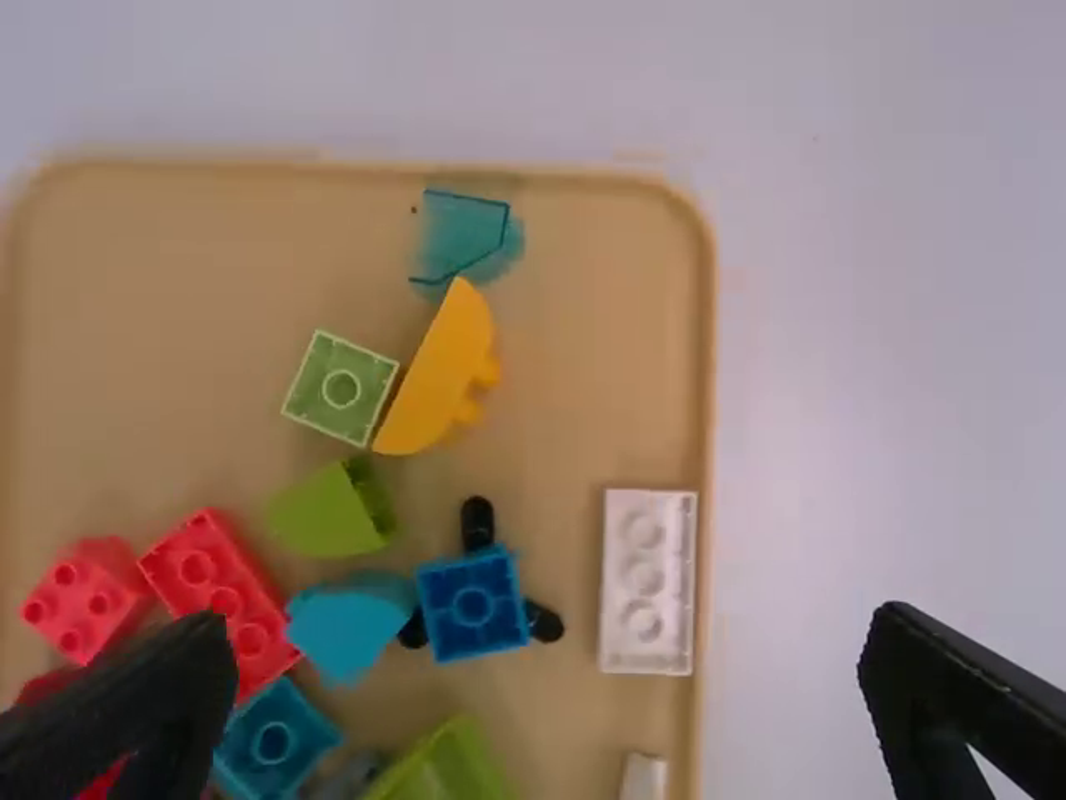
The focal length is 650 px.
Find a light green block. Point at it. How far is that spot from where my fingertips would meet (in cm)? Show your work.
Where the fingertips would meet: at (550, 642), depth ≈ 9.5 cm
Light green block: at (342, 384), depth ≈ 22.7 cm
Ahead = object depth − fingertip depth = 22.7 − 9.5 = 13.2 cm
Right of the fingertips ≈ -7.2 cm
Down from the fingertips ≈ -4.2 cm
Straight-line distance = √(ahead² + right² + down²) = √(13.2² + (-7.2)² + (-4.2)²) = 15.6 cm
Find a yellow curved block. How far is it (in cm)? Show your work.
Pixel: (453, 359)
Edge pixels: (415, 451), (488, 305)
Size in pixels = √((488 − 415)² + (451 − 305)²) = 163 px
Real size ≈ 5.5 cm
Depth = focal length × real size ÷ size in pixels = 650 × 5.5 ÷ 163 = 21.9 cm
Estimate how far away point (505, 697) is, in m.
0.240
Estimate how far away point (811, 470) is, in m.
0.245
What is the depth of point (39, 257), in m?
0.254
